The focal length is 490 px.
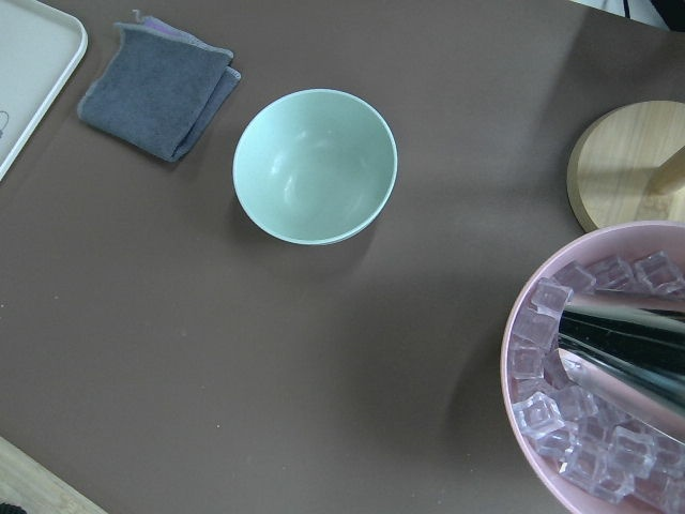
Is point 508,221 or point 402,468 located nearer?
point 402,468

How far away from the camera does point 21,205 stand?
487 millimetres

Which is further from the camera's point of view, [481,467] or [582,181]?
[582,181]

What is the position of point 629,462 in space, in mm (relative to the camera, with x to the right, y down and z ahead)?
(186, 135, 321)

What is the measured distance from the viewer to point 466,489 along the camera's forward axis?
381 millimetres

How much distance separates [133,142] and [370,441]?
35.2 centimetres

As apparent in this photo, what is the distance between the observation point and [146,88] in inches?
19.39

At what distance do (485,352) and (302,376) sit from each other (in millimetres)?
152

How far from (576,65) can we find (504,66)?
0.064 metres

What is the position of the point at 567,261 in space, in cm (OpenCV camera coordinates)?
(15.6, 0.4, 34.5)

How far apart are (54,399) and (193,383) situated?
128 millimetres

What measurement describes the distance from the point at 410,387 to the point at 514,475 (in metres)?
0.101

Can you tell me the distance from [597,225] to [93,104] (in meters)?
0.481

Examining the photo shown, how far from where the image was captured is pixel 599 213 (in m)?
0.404

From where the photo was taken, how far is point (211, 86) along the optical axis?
483 mm

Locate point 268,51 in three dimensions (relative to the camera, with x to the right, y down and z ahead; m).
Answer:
(-0.076, -0.204, 0.497)

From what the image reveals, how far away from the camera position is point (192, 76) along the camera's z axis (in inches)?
19.28

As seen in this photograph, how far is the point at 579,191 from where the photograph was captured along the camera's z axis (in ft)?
1.346

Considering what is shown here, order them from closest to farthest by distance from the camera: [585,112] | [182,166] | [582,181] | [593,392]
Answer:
1. [593,392]
2. [582,181]
3. [585,112]
4. [182,166]

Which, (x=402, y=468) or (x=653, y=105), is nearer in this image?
(x=402, y=468)

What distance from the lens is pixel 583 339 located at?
313mm

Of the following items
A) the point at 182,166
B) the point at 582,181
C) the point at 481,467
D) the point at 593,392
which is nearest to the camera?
the point at 593,392

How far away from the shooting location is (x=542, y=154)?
437mm
